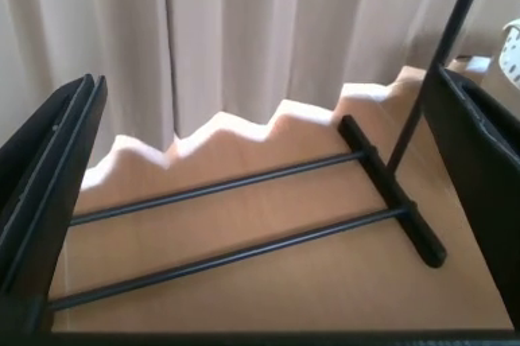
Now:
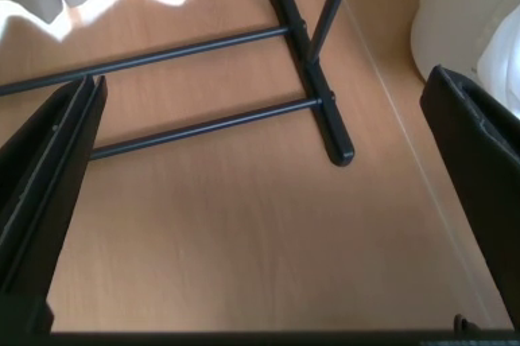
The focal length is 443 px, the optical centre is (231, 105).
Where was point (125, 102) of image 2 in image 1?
[233, 218]
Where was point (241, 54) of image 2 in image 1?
[325, 175]
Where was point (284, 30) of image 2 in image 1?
[359, 154]
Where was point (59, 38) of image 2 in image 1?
[166, 167]
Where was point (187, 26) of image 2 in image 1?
[275, 154]
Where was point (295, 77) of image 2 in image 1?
[376, 193]
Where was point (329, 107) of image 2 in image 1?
[414, 214]
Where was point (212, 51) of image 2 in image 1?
[299, 174]
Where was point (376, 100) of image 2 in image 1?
[449, 209]
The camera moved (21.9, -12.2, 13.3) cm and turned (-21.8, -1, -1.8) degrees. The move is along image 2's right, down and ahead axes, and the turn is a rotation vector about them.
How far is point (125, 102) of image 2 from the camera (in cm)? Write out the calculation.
Same point in image 1: (233, 218)
Lens distortion: small
Corrected for the turn = (233, 218) rotated by (21.8, 1, 1.8) degrees = (240, 47)
Parallax in x = 240 - 125 = 115 px
Pixels from centre = 240 - 231 = 9 px
Depth = (focal length * move right - pixels from centre * move ahead) / parallax = (443 * 21.9 - 9 * 13.3) / 115 = (9701.7 - 119.7) / 115 = 9582 / 115 = 83.3 cm
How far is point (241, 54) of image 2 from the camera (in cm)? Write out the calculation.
Same point in image 1: (325, 175)
Lens distortion: small
Corrected for the turn = (325, 175) rotated by (21.8, 1, 1.8) degrees = (335, 7)
Parallax in x = 335 - 241 = 94 px
Pixels from centre = 335 - 231 = 104 px
Depth = (focal length * move right - pixels from centre * move ahead) / parallax = (443 * 21.9 - 104 * 13.3) / 94 = (9701.7 - 1383.2) / 94 = 8318.5 / 94 = 88.5 cm
